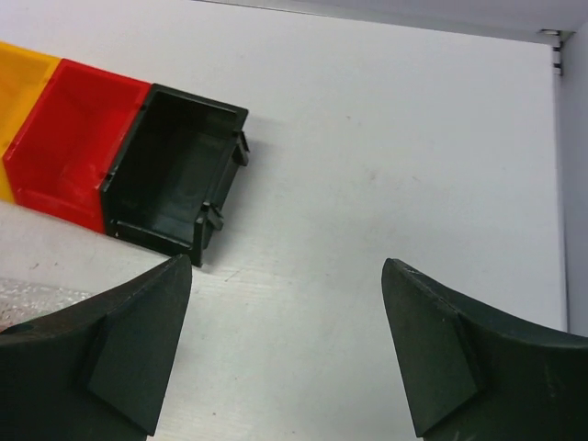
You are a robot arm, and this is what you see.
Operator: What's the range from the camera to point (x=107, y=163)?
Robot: About 0.391 m
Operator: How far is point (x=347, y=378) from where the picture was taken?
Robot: About 0.397 m
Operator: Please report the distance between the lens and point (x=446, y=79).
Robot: About 0.503 m
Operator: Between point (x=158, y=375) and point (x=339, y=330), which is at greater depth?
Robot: Point (x=339, y=330)
